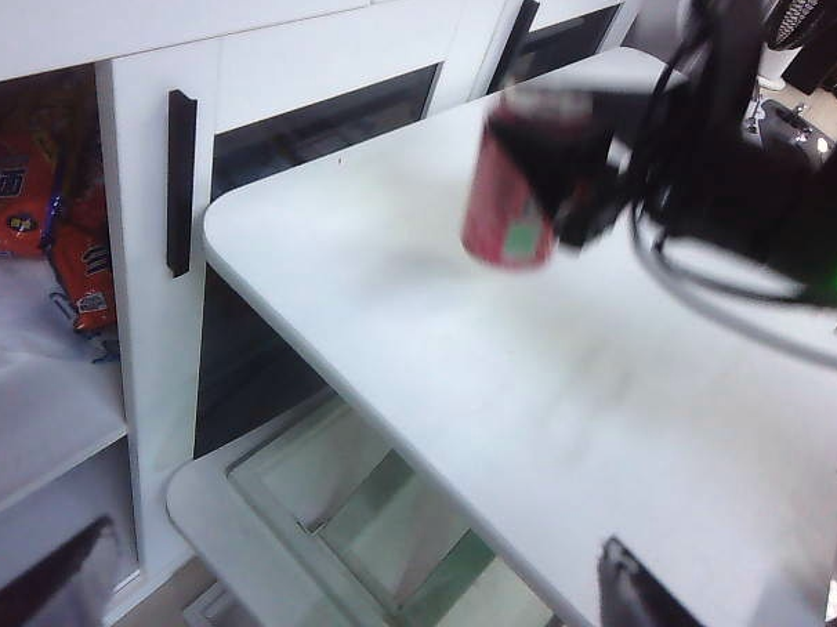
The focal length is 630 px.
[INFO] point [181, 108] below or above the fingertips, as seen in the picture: above
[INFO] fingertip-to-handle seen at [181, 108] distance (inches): 13.3
